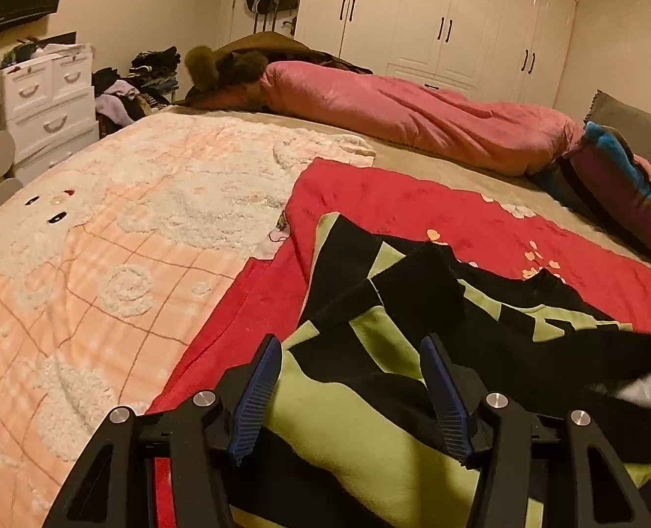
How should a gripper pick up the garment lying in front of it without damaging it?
Pinch a fold of the fabric gently and lift slowly so it doesn't snag or stretch.
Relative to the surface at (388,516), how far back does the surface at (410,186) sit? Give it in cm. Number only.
34.5
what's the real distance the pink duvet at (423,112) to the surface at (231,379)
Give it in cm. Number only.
76.2
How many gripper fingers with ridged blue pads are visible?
There are two gripper fingers with ridged blue pads.
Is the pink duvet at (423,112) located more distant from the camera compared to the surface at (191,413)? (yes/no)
yes
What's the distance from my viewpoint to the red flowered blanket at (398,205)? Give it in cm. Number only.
38.6
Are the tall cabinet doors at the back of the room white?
Yes, the cabinet doors are white.
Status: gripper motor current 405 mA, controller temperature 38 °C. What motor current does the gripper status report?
The gripper motor current is reported as 405 mA.
